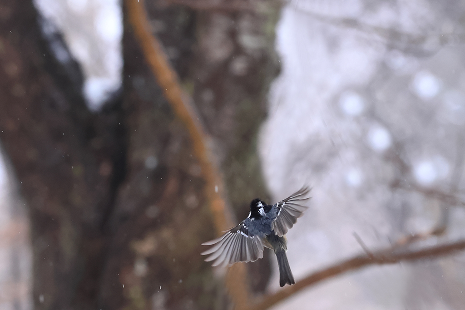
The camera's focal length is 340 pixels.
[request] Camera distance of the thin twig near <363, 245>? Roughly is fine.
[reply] 50 centimetres
